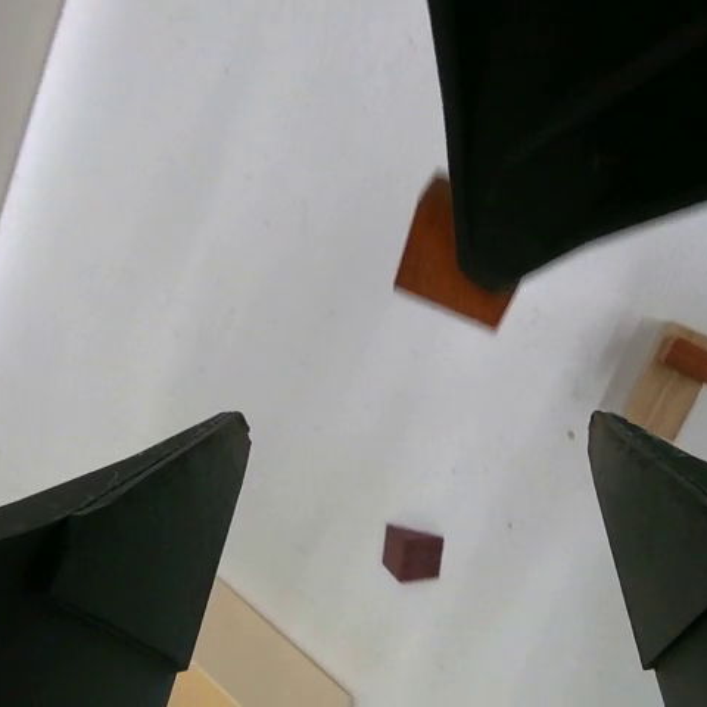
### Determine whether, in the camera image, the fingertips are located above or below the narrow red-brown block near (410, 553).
Above.

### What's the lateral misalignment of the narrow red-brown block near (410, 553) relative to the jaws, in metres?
Left by 0.010m.

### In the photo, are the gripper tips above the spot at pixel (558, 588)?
Yes.

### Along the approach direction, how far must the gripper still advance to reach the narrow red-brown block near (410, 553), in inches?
2.2in.

